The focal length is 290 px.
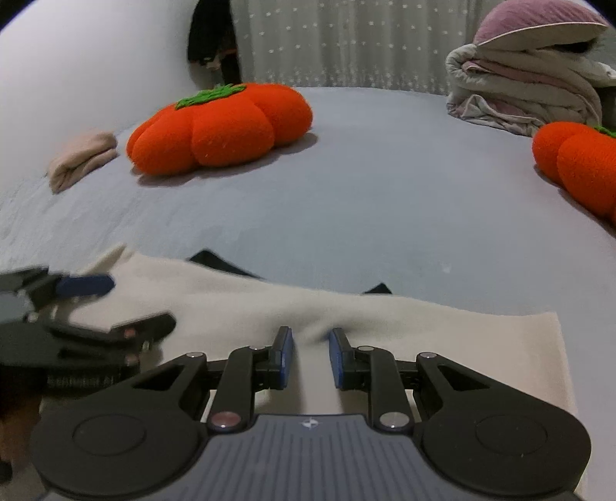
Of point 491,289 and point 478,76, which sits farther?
point 478,76

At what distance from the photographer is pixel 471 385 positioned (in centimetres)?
6.9

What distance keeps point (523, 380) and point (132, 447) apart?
0.578 ft

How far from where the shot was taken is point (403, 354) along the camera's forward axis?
0.462 feet

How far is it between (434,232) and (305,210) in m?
0.136

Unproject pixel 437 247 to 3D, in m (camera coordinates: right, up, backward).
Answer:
(0.117, 0.019, -0.244)

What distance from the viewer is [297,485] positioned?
3.9 cm

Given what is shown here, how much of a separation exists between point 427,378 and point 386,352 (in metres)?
0.022

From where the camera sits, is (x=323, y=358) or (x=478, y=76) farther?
(x=478, y=76)

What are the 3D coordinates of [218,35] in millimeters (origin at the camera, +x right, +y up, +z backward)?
(-757, 1925, -1713)

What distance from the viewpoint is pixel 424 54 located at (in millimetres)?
1571

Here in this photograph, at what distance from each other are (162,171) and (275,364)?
430 mm

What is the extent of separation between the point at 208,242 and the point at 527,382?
0.289m

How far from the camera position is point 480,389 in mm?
62

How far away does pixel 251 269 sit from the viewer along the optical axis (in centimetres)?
24.1

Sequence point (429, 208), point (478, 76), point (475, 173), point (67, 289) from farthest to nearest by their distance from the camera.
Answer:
1. point (478, 76)
2. point (475, 173)
3. point (429, 208)
4. point (67, 289)

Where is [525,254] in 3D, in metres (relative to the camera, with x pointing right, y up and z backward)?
(0.214, 0.013, -0.226)

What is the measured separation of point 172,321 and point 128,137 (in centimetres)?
96.7

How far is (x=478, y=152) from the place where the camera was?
1.445ft

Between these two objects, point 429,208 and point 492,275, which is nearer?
point 492,275

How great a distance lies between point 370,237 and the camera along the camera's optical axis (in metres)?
0.263

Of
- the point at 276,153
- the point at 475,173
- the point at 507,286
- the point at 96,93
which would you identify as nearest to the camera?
the point at 507,286

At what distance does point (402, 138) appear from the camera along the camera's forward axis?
1.617 ft
